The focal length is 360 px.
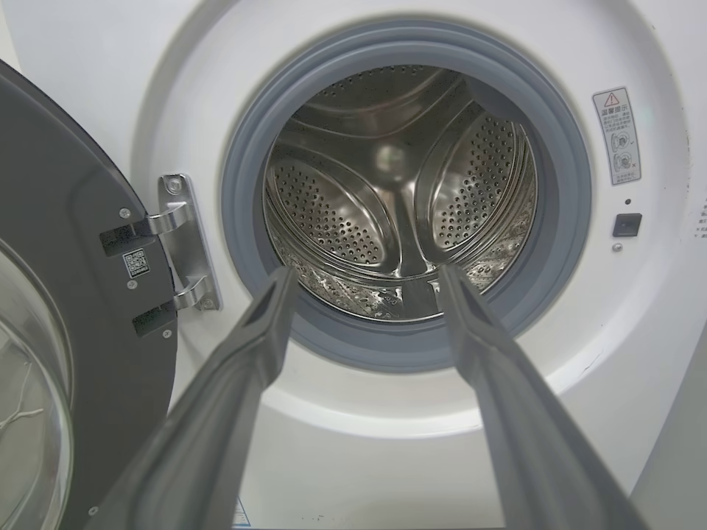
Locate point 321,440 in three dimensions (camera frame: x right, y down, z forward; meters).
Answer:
(-0.039, 0.215, 0.452)

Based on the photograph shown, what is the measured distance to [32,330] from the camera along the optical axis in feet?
0.822

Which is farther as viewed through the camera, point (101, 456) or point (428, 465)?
point (428, 465)

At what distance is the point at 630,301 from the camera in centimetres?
34.8

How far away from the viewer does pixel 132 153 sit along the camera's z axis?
1.028 feet

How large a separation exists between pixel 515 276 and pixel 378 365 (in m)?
0.185

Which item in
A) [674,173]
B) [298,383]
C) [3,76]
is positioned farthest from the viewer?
[298,383]

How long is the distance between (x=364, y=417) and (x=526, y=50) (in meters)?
0.417

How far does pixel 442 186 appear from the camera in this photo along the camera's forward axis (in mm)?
708

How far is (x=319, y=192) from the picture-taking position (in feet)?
2.426

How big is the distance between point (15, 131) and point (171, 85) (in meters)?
0.114

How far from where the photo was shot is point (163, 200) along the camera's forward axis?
34.2 cm

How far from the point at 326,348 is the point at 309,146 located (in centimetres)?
42.5

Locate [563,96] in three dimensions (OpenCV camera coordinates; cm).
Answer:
(17.1, -13.8, 28.0)

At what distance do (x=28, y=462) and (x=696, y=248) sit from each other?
564 mm

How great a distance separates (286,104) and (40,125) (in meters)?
0.166

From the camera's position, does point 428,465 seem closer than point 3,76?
No

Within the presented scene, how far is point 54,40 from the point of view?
277 millimetres

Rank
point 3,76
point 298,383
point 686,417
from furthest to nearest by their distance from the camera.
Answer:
1. point 686,417
2. point 298,383
3. point 3,76

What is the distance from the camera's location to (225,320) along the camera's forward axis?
0.394 meters

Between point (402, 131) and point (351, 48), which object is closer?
point (351, 48)

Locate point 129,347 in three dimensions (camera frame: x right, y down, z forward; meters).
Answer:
(-0.185, 0.068, 0.311)

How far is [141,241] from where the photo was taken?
308mm
